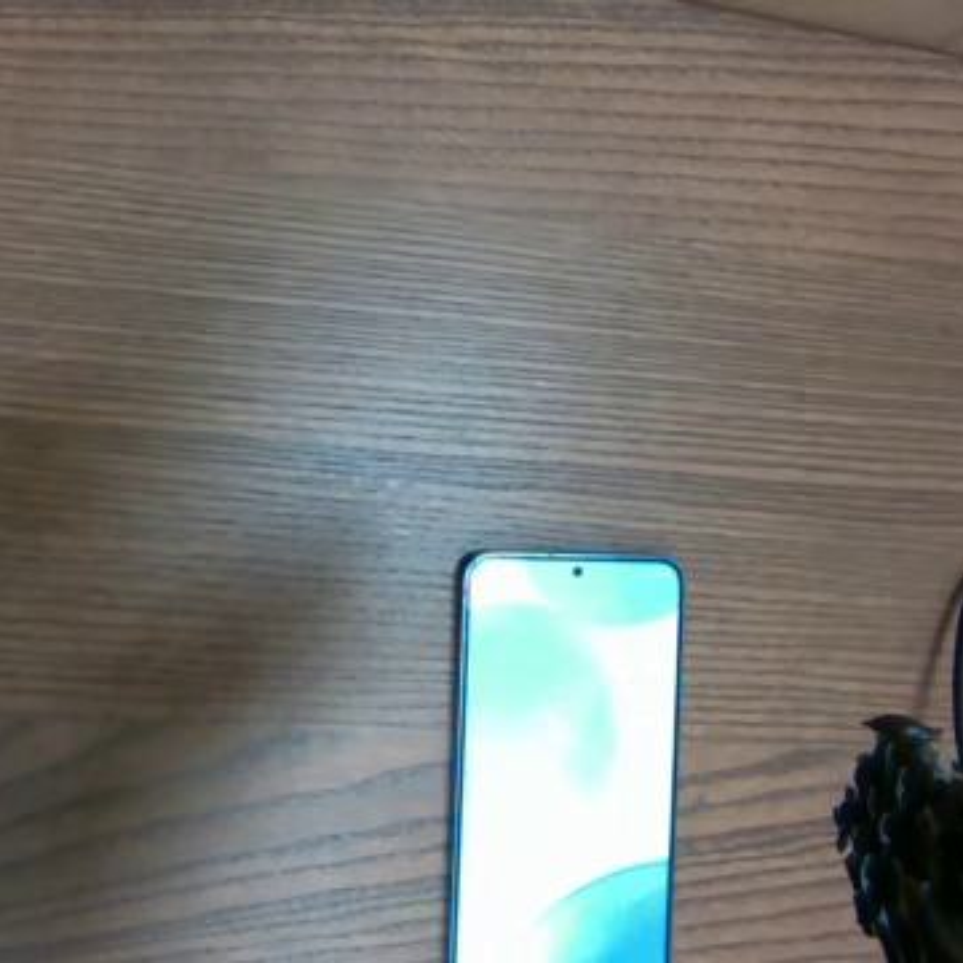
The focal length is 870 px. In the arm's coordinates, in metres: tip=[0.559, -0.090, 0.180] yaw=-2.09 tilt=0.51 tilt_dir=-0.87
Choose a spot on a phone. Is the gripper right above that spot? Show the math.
Phone: at (571, 616)
Where the gripper would land: (265, 600)
Gap right in the image ≈ 0.097 m
Gap up in the image ≈ -0.005 m
Image right, in the arm's axes = (cos(yaw), sin(yaw)) = (cos(-2.09), sin(-2.09)) = (-0.496, -0.868)
Image up, in the arm's axes = (-sin(yaw), cos(yaw)) = (0.868, -0.496)
Move = gap right * image right + gap up * image up = 0.097 * (-0.496, -0.868) + (-0.005) * (0.868, -0.496) = (-0.052, -0.082) m
New position = tip + move = (0.559, -0.090) + (-0.052, -0.082) = (0.507, -0.172) m
Distance to move = sqrt((-0.052)^2 + (-0.082)^2) = 0.097 m
Lined up (within 0.02 m)? 0.097 >= 0.02, so no
